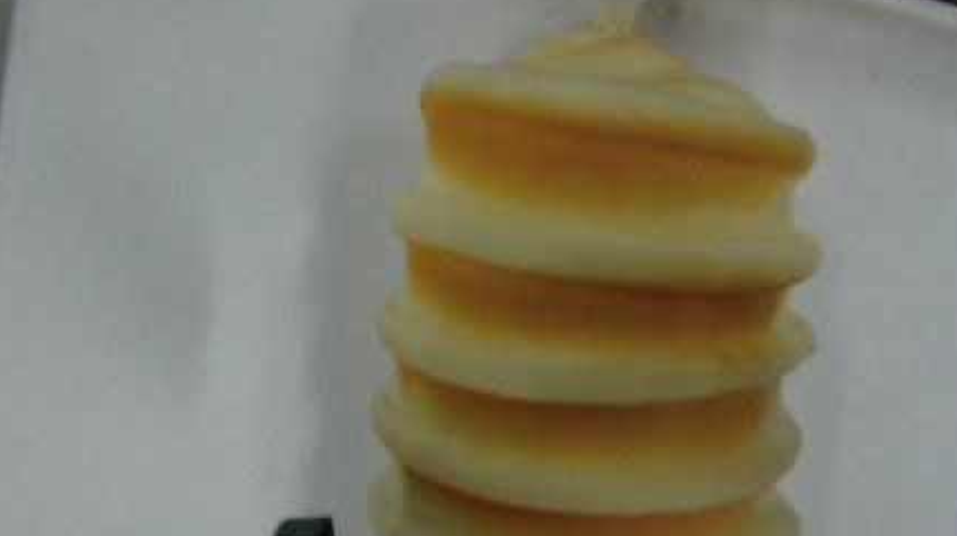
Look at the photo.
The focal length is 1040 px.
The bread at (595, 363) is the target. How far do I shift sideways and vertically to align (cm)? left 0.8 centimetres; up 3.4 centimetres
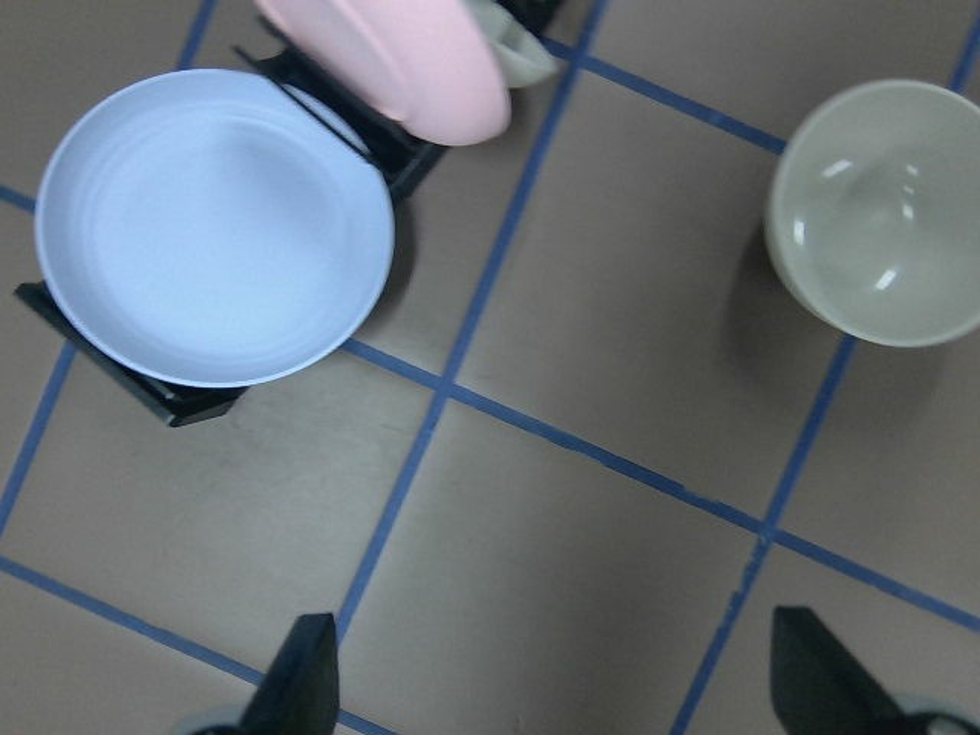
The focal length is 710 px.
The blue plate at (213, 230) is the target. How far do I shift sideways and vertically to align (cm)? left 19.4 centimetres; up 11.3 centimetres
